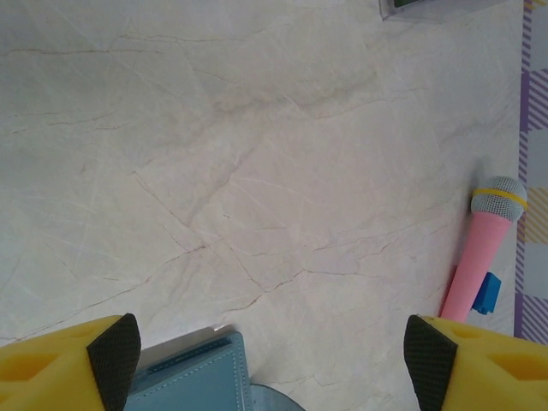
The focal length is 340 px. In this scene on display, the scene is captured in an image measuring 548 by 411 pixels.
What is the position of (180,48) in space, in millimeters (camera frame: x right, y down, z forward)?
(-49, -87, 184)

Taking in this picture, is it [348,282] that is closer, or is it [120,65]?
[120,65]

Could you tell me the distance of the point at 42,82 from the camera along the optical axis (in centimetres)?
15.0

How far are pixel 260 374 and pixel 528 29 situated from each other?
23.87 inches

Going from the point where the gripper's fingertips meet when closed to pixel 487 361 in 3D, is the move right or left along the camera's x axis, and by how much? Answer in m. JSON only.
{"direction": "right", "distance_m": 0.042}

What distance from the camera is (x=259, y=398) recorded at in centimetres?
22.4

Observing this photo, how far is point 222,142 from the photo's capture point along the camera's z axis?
7.98 inches

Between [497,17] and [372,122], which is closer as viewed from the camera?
[372,122]

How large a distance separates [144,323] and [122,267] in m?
0.034

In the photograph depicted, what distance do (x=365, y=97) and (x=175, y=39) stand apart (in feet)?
0.519

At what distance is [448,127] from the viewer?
1.154 ft

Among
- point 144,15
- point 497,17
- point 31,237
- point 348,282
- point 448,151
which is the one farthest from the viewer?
point 497,17

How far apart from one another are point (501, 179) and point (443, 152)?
0.245 ft

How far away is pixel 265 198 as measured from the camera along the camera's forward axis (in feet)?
0.732

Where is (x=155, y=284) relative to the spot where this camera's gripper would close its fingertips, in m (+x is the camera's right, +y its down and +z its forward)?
(-0.063, 0.008, 0.092)

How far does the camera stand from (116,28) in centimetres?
16.5

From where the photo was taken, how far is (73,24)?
6.09 inches

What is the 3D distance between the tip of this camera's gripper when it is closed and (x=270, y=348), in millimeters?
155

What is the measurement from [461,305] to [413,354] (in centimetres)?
32.0

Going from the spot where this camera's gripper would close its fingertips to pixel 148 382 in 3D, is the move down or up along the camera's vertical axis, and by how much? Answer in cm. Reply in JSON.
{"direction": "down", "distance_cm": 5.6}

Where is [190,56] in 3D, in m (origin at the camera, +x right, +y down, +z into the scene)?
(-0.044, -0.084, 0.188)

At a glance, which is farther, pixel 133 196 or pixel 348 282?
pixel 348 282

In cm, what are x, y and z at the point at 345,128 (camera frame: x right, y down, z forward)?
(6.0, -6.1, 26.2)

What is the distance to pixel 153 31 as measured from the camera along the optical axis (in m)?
0.176

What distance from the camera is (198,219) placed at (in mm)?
197

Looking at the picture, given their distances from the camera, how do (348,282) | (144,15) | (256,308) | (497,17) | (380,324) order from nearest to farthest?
(144,15) → (256,308) → (348,282) → (380,324) → (497,17)

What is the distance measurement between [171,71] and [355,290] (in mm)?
216
